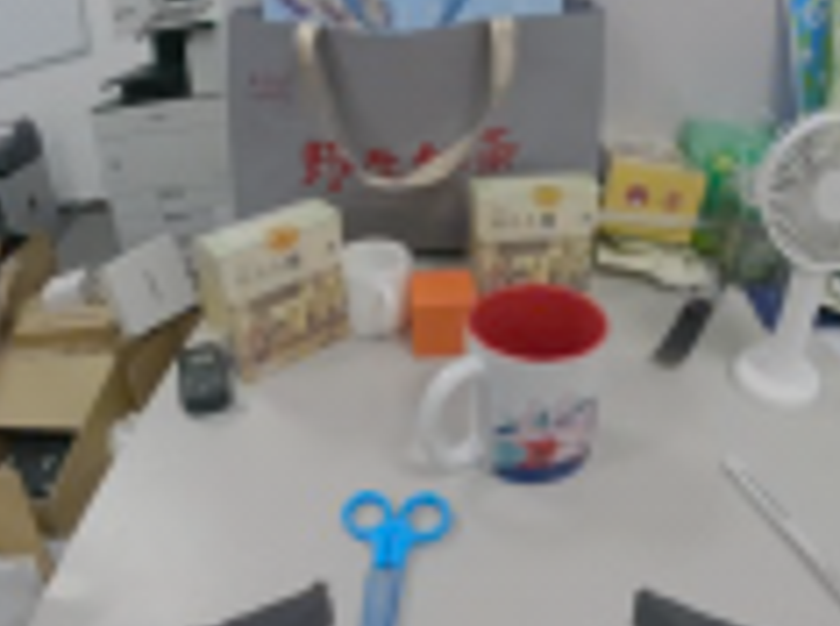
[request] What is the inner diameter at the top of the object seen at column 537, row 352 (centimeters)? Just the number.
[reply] 7.4
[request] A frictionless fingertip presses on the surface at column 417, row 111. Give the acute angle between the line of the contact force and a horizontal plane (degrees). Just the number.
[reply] 6
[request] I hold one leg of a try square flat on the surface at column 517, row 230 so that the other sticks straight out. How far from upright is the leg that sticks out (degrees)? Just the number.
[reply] 88
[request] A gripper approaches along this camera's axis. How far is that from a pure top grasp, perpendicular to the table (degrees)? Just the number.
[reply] 57
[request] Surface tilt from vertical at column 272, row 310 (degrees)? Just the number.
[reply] 3
